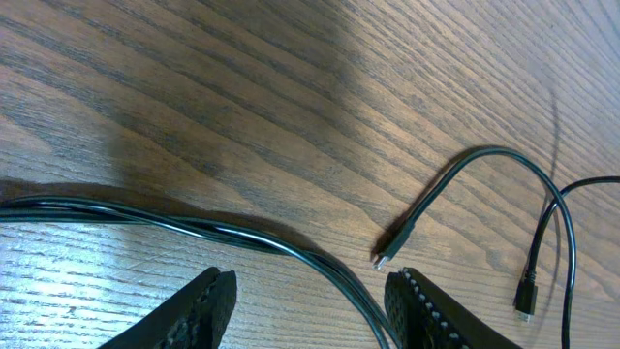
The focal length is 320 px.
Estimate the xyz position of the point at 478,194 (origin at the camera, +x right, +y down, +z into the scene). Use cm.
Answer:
(10.7, 1.3, 20.3)

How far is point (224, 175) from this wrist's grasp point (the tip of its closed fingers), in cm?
6.2

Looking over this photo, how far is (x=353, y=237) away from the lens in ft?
0.54

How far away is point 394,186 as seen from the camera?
0.565 feet

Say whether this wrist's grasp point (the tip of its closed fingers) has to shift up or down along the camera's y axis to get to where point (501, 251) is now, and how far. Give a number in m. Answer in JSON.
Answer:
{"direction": "down", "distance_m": 0.020}

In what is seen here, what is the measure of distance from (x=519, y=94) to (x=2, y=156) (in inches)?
10.52

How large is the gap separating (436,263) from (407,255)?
0.03 m

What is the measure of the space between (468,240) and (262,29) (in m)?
0.18

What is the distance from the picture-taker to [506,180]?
21.3 centimetres

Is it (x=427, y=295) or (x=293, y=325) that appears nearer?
(x=427, y=295)

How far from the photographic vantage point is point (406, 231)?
0.579ft

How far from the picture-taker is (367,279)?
172 mm

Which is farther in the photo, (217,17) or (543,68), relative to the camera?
(543,68)

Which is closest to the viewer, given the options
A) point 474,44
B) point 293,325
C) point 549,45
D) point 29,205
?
point 29,205

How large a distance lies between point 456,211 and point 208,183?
0.15 m

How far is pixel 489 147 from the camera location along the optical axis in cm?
20.0

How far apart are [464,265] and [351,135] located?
0.12m

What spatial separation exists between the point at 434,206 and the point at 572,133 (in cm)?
14.9

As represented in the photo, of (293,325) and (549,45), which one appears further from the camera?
(549,45)

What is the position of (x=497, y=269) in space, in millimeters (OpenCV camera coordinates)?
(131, 66, 221)

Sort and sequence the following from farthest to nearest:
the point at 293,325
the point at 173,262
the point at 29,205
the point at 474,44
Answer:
1. the point at 474,44
2. the point at 293,325
3. the point at 173,262
4. the point at 29,205

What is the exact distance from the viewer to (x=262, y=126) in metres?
0.14

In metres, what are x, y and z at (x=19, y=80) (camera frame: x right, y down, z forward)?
(-0.095, -0.030, 0.101)

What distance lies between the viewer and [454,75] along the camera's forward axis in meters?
0.18

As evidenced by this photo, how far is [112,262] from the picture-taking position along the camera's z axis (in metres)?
0.12

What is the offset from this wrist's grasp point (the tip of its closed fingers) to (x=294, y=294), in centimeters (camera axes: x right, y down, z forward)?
(-0.8, 2.5, 5.8)

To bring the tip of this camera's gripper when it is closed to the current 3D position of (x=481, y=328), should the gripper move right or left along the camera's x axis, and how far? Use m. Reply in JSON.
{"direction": "right", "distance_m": 0.035}
